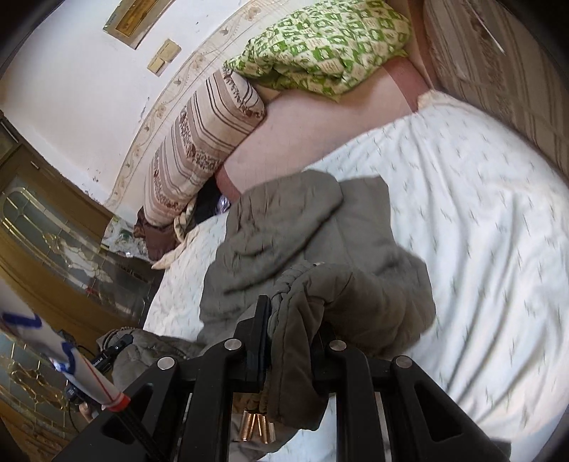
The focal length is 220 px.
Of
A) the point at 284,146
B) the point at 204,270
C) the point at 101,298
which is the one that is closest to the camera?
the point at 284,146

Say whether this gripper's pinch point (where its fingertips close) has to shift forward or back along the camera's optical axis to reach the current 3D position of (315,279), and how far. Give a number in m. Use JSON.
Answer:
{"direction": "back", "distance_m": 0.032}

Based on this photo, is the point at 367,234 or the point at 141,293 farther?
the point at 141,293

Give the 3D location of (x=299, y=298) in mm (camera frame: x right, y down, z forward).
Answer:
(8, 22, 91)

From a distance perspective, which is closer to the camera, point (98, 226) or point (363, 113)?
point (363, 113)

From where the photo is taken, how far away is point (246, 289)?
37.8cm

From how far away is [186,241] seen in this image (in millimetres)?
933

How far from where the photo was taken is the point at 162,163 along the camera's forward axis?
796mm

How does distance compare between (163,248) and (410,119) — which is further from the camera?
(163,248)

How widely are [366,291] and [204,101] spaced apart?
76.1 centimetres

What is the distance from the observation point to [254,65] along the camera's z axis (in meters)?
0.501

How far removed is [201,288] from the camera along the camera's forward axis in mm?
675

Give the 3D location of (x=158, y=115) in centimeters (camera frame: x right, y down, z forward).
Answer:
(-57.2, -60.5, 77.7)

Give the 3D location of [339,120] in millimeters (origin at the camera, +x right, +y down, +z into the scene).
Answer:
(161, -343, 522)

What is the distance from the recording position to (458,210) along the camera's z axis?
0.249 m

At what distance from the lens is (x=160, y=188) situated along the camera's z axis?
805 millimetres

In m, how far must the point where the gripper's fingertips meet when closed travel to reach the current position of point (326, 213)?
0.231

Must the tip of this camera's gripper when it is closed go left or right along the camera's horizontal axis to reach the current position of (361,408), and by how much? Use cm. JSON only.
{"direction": "right", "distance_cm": 2.2}

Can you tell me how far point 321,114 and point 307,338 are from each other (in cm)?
60.9

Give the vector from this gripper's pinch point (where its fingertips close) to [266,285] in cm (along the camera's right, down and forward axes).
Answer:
(-2.5, 2.9, 22.0)

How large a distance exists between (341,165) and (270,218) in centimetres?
26.1

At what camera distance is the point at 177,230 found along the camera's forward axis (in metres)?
0.881

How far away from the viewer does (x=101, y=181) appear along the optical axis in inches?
42.14

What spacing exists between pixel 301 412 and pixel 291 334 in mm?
34

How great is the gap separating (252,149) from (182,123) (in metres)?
0.336

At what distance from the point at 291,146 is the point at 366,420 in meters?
0.656

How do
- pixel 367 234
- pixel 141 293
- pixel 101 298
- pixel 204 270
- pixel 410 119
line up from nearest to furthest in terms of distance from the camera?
pixel 367 234 → pixel 410 119 → pixel 204 270 → pixel 101 298 → pixel 141 293
